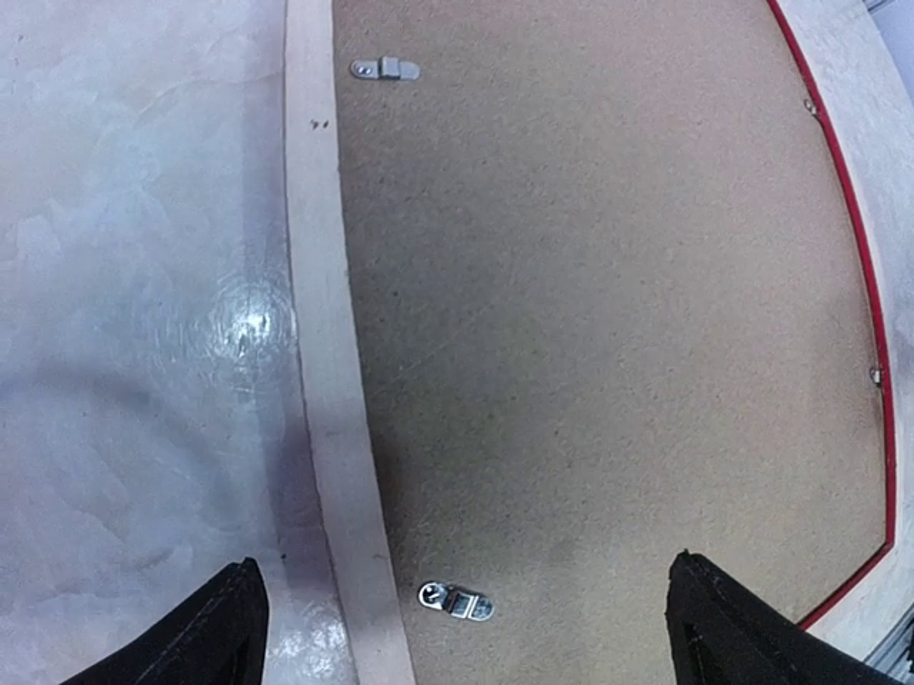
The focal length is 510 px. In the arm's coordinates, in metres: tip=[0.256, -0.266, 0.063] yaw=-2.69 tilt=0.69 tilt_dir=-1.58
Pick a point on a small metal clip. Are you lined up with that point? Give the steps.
Small metal clip: at (446, 598)
Where the gripper would land if it went straight down: (405, 541)
Error right in the image ≈ 0.011 m
Error up in the image ≈ -0.020 m
Image right, in the arm's axes = (cos(yaw), sin(yaw)) = (cos(-2.69), sin(-2.69)) = (-0.900, -0.436)
Image up, in the arm's axes = (-sin(yaw), cos(yaw)) = (0.436, -0.900)
Move = error right × image right + error up × image up = 0.011 × (-0.900, -0.436) + (-0.020) × (0.436, -0.900) = (-0.019, 0.013) m
Goal = tip + move = (0.256, -0.266) + (-0.019, 0.013) = (0.237, -0.253) m
Length of the move = √((-0.019)² + 0.013²) = 0.023 m
Lined up (within 0.02 m)? 0.023 ≥ 0.02, so no
